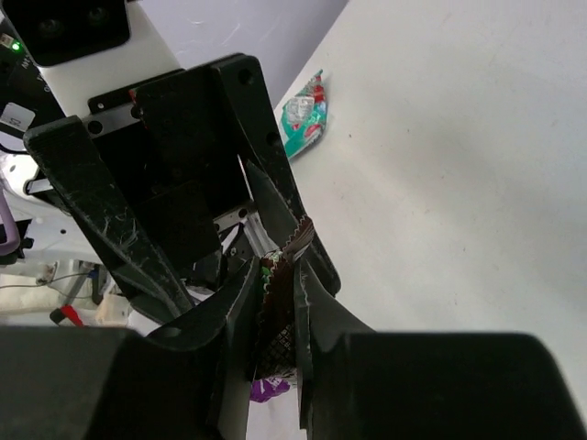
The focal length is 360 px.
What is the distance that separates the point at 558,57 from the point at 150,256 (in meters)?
0.446

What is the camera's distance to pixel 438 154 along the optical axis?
444mm

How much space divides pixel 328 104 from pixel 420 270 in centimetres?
35.6

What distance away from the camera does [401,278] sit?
16.97 inches

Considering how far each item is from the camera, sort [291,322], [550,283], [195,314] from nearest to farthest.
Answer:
[195,314]
[291,322]
[550,283]

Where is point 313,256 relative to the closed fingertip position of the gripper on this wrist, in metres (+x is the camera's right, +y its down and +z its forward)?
(0.015, -0.002, 0.018)

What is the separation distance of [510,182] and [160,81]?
35.4 centimetres

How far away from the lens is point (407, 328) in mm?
406

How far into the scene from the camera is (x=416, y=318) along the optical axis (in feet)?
1.316

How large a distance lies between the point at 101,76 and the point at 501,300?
0.368 meters

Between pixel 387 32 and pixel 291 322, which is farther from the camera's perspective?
pixel 387 32

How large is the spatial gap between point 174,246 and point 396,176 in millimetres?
360

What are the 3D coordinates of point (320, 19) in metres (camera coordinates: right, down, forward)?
(0.055, -0.424, 0.735)

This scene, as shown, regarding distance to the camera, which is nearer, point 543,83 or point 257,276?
point 257,276

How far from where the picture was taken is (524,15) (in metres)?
0.416

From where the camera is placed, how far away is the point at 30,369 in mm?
31

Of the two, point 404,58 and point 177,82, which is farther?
point 404,58

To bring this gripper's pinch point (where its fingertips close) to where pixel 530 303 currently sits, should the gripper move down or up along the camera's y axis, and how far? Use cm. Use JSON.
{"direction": "down", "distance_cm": 5.5}

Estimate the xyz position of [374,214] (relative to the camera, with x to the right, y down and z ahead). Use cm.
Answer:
(11.0, -1.4, 48.9)

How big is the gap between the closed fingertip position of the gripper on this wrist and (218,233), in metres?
0.074

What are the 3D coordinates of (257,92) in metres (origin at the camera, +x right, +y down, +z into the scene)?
(-0.018, -0.065, 0.175)

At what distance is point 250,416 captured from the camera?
550mm

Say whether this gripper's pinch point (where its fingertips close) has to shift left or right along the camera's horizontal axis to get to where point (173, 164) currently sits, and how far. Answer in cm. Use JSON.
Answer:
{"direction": "left", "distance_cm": 5.4}

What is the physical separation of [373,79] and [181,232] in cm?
48.5

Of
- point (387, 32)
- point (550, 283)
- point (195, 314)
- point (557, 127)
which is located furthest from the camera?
point (387, 32)

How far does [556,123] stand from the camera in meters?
0.355

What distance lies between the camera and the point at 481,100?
42.2 cm
